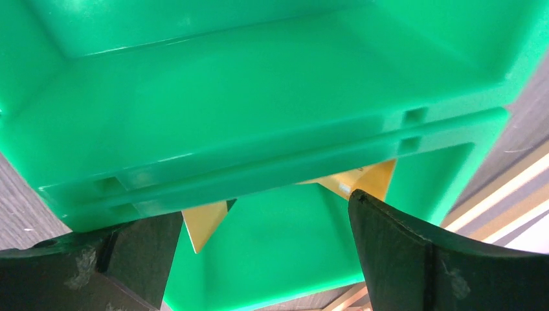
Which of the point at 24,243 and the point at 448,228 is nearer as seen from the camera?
the point at 24,243

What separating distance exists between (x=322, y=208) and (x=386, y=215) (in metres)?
0.095

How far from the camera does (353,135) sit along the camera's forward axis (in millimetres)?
82

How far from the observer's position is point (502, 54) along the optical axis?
7.7 centimetres

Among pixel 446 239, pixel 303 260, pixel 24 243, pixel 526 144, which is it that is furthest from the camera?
pixel 526 144

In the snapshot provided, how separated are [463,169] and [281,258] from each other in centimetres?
11.2

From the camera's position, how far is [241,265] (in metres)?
0.173

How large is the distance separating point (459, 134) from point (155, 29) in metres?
0.124

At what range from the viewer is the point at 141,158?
2.90 inches

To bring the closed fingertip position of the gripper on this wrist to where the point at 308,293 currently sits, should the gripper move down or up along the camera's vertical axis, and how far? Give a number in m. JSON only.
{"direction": "down", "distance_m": 0.061}

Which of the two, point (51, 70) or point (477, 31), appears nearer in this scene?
point (477, 31)

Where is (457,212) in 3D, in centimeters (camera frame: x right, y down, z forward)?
(20.0, 5.7, 29.8)

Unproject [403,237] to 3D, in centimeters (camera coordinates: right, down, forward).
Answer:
(4.2, 2.5, 8.8)

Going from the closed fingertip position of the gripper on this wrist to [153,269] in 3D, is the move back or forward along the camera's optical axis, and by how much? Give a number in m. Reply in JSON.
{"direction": "back", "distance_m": 0.039}

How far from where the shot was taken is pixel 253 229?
0.188m

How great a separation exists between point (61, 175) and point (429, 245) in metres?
0.099

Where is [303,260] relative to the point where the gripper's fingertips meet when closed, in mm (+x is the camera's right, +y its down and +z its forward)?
(23, 45, 23)

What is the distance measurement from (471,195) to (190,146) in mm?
317

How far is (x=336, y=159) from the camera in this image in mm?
86

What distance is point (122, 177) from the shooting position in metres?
0.074

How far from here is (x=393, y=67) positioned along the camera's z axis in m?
0.092

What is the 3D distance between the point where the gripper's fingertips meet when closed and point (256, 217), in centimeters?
5.0

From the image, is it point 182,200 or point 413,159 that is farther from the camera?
point 413,159

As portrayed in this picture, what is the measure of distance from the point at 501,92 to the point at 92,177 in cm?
11.8

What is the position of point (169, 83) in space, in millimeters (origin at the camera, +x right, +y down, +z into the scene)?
(-36, -26, 98)

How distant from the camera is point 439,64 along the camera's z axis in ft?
0.295

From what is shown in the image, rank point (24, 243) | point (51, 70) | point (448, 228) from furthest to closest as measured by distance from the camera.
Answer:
point (448, 228), point (24, 243), point (51, 70)
